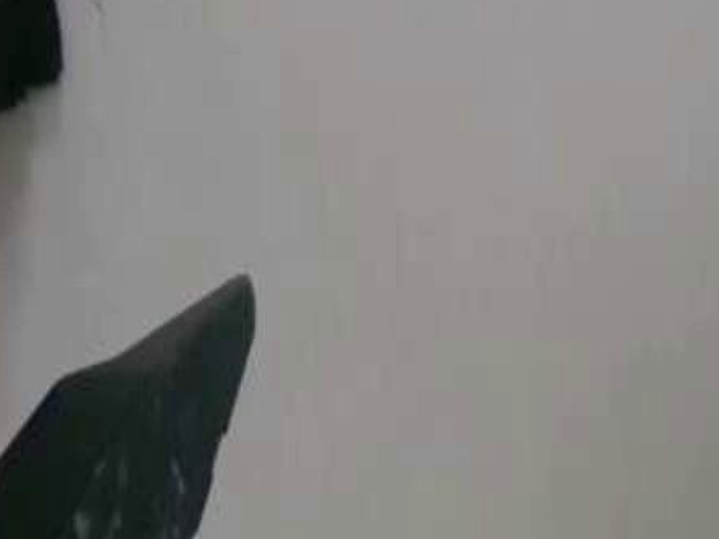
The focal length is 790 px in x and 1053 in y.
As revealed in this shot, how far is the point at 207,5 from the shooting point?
1.575 ft

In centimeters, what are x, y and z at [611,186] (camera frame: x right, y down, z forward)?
(18.7, -4.6, 55.8)

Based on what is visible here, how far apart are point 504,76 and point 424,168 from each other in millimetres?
72

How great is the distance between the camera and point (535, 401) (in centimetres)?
60.2

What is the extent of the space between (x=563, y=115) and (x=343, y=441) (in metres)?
0.23

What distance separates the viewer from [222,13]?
48.2 cm

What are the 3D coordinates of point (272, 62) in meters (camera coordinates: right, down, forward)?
(-0.051, -0.096, 0.495)

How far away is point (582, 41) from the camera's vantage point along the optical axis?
20.57 inches

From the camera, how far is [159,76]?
1.600 ft

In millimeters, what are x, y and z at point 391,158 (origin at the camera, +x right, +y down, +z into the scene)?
(23, -56, 526)

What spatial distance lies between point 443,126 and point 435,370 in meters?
0.14

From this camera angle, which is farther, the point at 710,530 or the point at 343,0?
the point at 710,530

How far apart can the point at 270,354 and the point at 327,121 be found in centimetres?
12.5

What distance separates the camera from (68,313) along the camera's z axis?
52.1 centimetres

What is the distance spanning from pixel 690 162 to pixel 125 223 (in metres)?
0.40

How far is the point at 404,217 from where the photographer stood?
540mm

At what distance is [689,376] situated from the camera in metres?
0.62

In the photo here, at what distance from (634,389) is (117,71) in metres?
0.41

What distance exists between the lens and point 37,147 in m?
0.49
